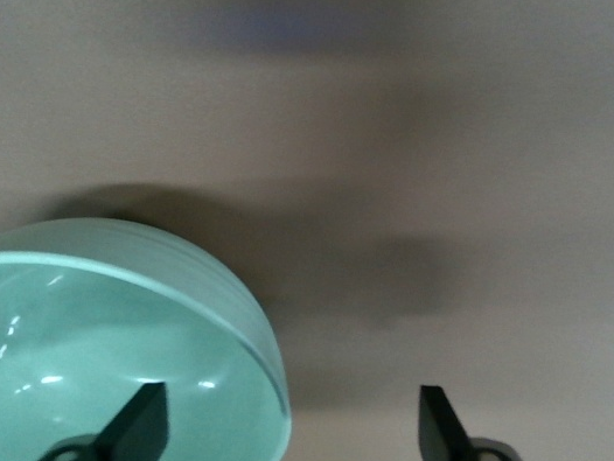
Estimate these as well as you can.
The surface at 469,424 — depth, in cm? Roughly is fine. Answer in JSON.
Answer:
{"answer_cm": 24}
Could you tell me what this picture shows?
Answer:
A shiny pale green bowl sits partly in view at the lower left on a plain greyish surface, with two dark gripper fingers at the bottom edge.
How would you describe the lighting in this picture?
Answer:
Dim, with soft shadows
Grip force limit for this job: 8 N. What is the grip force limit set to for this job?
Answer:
8 N
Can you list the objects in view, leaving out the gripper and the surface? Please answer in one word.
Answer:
Bowl
how far away is the surface at 585,271 from the camera in this shot
(Unit: cm) Roughly is fine. Answer in JSON.
Answer:
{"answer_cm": 18}
